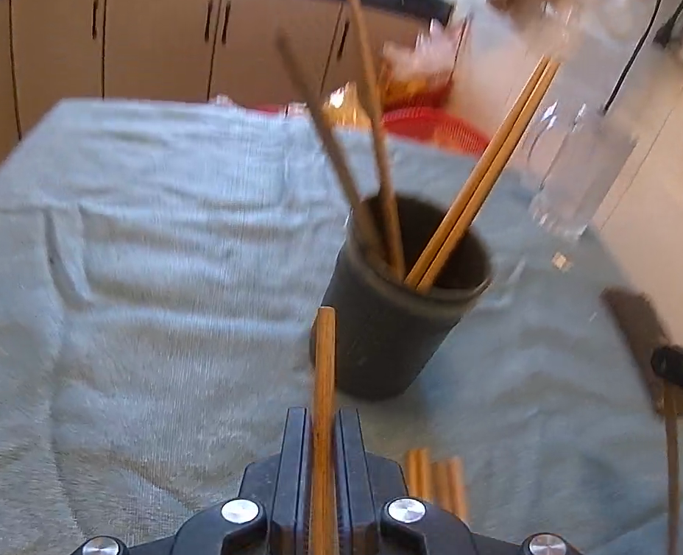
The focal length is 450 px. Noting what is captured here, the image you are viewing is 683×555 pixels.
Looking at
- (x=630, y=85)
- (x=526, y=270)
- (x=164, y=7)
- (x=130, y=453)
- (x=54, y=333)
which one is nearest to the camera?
(x=130, y=453)

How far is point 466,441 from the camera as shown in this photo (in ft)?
0.877

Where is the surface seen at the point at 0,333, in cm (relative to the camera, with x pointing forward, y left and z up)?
(22.4, 21.4, -3.2)

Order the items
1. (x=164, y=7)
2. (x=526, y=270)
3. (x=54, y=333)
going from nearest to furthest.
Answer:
(x=54, y=333)
(x=526, y=270)
(x=164, y=7)

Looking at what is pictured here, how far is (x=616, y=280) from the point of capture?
0.475 metres

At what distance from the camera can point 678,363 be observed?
19.1 centimetres

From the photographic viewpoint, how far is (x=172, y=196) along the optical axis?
0.364m

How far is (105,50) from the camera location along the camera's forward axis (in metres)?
1.173

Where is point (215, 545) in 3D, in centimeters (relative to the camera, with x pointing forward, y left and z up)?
(6.2, 2.0, -4.3)

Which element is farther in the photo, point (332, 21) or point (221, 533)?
point (332, 21)

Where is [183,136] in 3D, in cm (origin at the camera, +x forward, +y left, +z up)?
(44.0, 16.4, 15.0)

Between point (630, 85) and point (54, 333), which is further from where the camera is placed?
point (630, 85)

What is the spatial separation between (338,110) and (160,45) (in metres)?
0.801

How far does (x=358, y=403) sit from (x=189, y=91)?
137.2 centimetres

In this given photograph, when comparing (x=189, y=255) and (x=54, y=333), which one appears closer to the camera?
(x=54, y=333)

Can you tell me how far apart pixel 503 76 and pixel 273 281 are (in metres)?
0.926

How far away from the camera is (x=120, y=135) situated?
41.6 centimetres

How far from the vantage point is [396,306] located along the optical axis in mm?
214

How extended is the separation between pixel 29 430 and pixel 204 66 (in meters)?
1.357

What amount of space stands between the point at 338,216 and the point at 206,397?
21.2 cm

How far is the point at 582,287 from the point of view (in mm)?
437

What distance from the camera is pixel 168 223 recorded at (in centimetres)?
33.8

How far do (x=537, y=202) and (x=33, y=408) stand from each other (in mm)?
551
